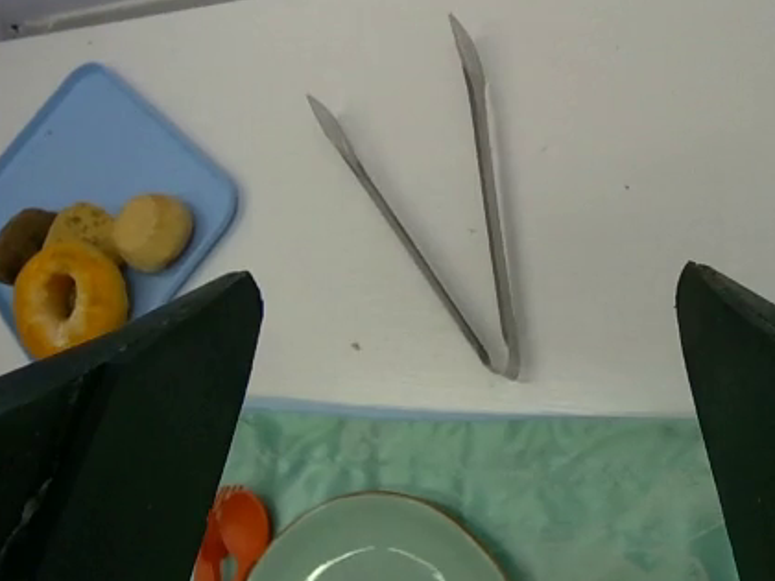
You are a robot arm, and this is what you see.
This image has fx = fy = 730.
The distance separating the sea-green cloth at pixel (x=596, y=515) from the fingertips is 0.296 meters.
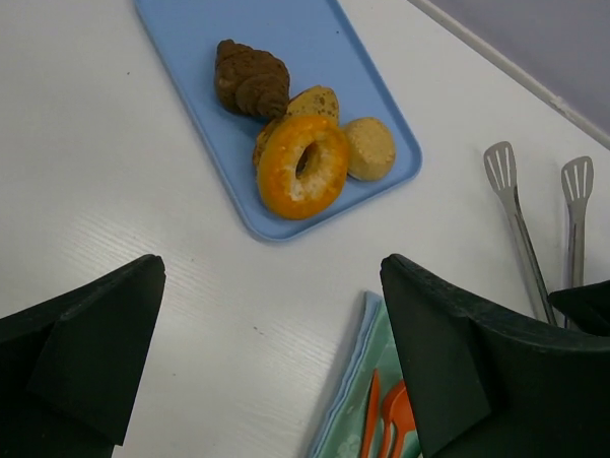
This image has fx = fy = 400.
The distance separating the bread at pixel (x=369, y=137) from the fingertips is 0.269 meters.
